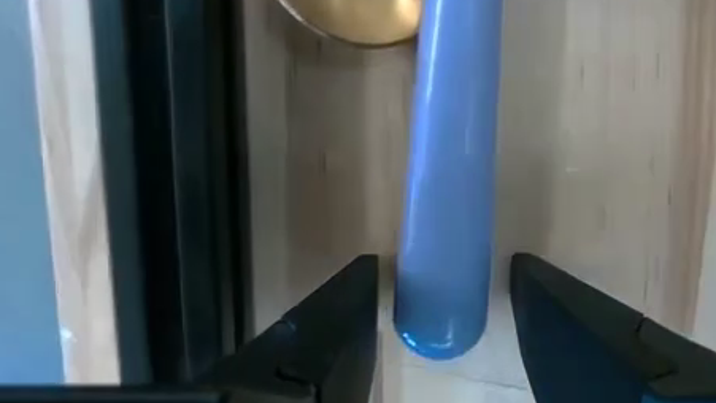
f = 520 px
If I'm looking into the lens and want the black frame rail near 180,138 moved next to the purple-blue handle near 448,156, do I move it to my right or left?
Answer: left
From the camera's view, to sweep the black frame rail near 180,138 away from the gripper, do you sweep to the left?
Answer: yes
